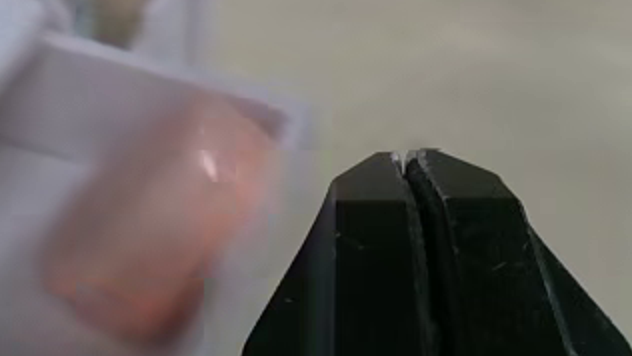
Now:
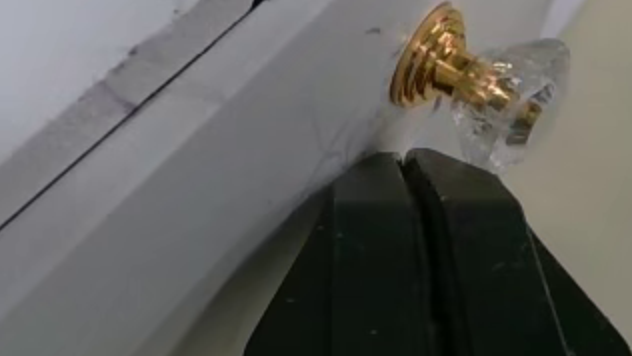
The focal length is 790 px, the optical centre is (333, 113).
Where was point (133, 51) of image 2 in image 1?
out of view
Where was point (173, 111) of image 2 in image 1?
out of view
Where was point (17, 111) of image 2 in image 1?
out of view
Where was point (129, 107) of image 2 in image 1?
out of view
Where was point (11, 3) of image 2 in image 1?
out of view
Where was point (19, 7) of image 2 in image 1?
out of view
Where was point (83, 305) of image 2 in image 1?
out of view
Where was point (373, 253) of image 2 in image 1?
on the gripper
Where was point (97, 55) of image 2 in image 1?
out of view
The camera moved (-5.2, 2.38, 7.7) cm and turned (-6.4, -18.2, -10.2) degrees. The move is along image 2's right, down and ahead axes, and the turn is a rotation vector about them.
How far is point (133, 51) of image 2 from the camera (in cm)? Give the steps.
Same point in image 1: out of view, so can't triangulate
Depth ≈ 6.4 cm
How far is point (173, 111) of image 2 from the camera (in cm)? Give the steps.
Same point in image 1: out of view, so can't triangulate
Depth ≈ 6.4 cm
